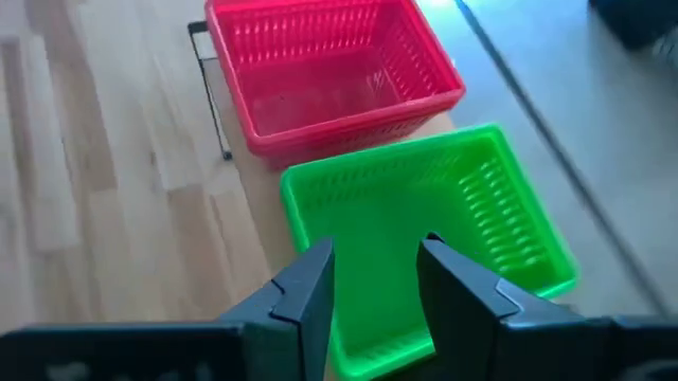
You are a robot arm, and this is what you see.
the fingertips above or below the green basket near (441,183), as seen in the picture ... below
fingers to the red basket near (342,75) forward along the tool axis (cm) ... 21.9
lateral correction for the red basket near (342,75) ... left
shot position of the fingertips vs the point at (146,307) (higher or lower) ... higher
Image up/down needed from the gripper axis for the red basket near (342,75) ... up
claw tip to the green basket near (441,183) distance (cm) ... 19.4
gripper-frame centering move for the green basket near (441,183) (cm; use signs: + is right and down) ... (7.0, 3.9)
